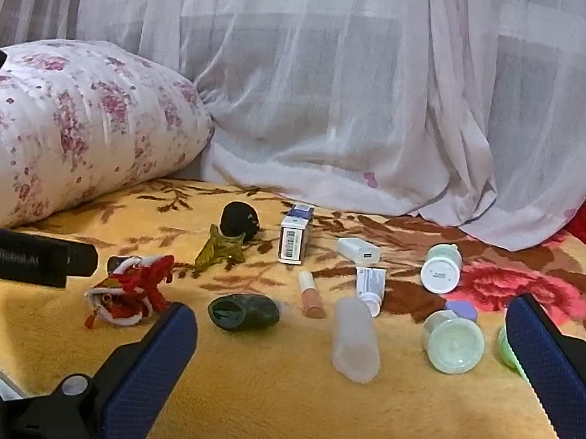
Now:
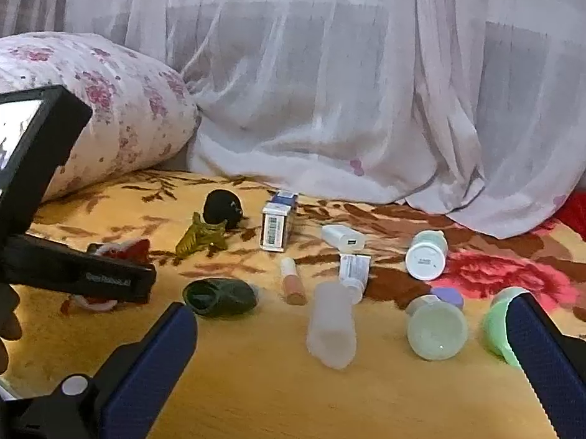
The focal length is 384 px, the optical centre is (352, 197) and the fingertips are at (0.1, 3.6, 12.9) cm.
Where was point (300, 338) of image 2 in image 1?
[324, 353]
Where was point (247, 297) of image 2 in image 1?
[272, 312]
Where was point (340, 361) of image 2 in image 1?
[365, 376]
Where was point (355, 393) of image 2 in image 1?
[377, 405]
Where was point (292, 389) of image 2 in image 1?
[318, 403]
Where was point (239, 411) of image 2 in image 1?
[268, 425]
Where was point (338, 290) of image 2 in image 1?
[358, 305]
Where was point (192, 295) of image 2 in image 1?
[217, 311]
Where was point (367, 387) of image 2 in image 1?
[387, 399]
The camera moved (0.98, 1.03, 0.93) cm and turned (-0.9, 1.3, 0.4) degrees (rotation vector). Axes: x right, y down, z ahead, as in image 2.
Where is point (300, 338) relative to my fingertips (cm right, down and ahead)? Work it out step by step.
In image 1: (324, 353)
Lens distortion: too large to triangulate
Estimated depth: about 24.5 cm
Right of the camera: about -3.5 cm
Down from the camera: about 9.5 cm
From the fingertips = (right, down, depth) - fingertips = (-3.5, 9.5, 24.5) - (0.1, 3.6, 12.9) = (-3.6, 5.9, 11.6) cm
Between the fingers? no
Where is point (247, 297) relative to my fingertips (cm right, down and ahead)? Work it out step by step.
In image 1: (272, 312)
Lens distortion: small
Corrected for the turn = (272, 312) rotated by (0.9, -1.3, -0.4) degrees = (264, 307)
Shift in x = 264 - 247 = 17 px
Pixels from centre = 264 - 352 = -88 px
Depth = (focal length * move right - pixels from centre * move ahead) / shift = (384 * 0.98 - (-88) * 0.93) / 17 = (376.32 - (-81.84)) / 17 = 458.16 / 17 = 27.0 cm
Right of the camera: about -7.7 cm
Down from the camera: about 7.4 cm
From the fingertips = (right, down, depth) - fingertips = (-7.7, 7.4, 27.0) - (0.1, 3.6, 12.9) = (-7.8, 3.8, 14.1) cm
Between the fingers? no
